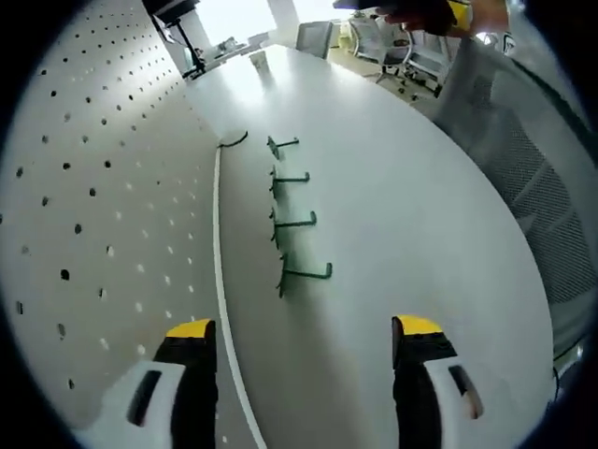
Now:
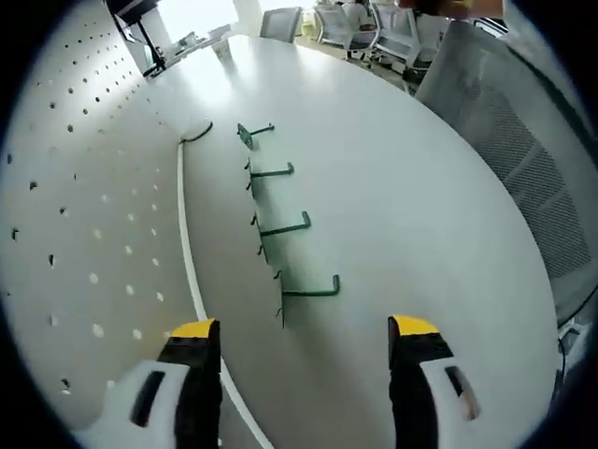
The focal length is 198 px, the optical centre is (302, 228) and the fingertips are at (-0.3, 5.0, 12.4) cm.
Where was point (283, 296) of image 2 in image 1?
[284, 273]
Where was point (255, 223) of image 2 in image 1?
[272, 217]
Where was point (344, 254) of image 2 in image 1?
[343, 249]
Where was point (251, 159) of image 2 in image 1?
[276, 167]
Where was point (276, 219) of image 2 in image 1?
[290, 216]
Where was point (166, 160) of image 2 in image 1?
[206, 161]
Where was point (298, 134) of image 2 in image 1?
[318, 148]
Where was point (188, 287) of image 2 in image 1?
[214, 278]
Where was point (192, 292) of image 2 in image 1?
[217, 282]
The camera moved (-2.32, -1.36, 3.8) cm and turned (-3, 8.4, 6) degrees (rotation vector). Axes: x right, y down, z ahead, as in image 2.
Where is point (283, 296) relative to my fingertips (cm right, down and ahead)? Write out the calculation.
Same point in image 1: (284, 273)
Lens distortion: small
With the camera's turn undone = (284, 273) rotated by (3, -8.4, -6) degrees = (259, 266)
Disparity in y = 266 − 296 = -30 px
Pixels from centre = 266 − 228 = 38 px
Depth = (focal length × move down − pixels from centre × move ahead) / disparity = (198 × (-1.36) − 38 × 3.8) / (-30) = (-269.28 − 144.4) / (-30) = -413.68 / (-30) = 13.8 cm
Right of the camera ≈ -1.4 cm
Down from the camera ≈ 4.9 cm
From the fingertips = (right, down, depth) − fingertips = (-1.4, 4.9, 13.8) − (-0.3, 5.0, 12.4) = (-1.1, -0.1, 1.4) cm
Between the fingers? maybe
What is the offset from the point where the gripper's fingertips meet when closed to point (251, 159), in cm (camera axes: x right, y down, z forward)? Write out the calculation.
Same point in image 1: (276, 167)
Lens distortion: too large to triangulate
Depth by eye ≈ 20.2 cm
Right of the camera ≈ -5.5 cm
Down from the camera ≈ -7.5 cm
From the fingertips = (right, down, depth) − fingertips = (-5.5, -7.5, 20.2) − (-0.3, 5.0, 12.4) = (-5.2, -12.5, 7.8) cm
Between the fingers? no
